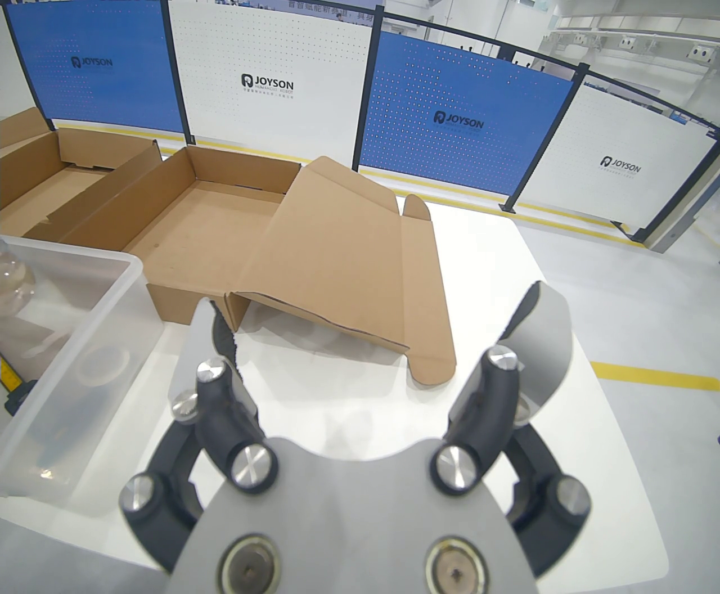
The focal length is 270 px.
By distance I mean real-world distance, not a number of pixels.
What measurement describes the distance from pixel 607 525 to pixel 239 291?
0.423 m

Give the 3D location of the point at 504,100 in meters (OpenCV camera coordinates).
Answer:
(1.058, -1.348, 1.898)

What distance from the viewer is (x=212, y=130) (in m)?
2.254

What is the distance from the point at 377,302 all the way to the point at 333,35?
7.310 ft

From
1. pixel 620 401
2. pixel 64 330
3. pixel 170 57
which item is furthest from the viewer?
pixel 170 57

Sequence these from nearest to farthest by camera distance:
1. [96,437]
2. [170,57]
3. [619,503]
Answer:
[96,437] < [619,503] < [170,57]

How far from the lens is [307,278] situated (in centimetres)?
31.0

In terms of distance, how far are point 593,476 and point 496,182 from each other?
8.314 ft

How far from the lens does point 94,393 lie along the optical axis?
20.3 centimetres

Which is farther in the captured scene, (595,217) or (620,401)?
(595,217)

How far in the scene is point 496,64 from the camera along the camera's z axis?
1754mm

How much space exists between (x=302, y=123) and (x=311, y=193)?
6.974ft

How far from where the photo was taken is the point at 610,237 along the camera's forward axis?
2.334m

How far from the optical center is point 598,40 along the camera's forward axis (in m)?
2.321

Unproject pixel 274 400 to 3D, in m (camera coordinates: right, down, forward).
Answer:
(-0.085, 0.115, 0.266)

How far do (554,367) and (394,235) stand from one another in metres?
0.399

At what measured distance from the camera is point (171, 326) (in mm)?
301

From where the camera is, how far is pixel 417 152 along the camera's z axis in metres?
2.229

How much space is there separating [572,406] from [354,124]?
233.2 cm

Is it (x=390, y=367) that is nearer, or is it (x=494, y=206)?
(x=390, y=367)

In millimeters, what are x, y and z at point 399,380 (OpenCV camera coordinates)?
(45, 106, 302)

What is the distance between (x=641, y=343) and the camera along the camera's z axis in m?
1.462

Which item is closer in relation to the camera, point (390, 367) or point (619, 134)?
point (390, 367)
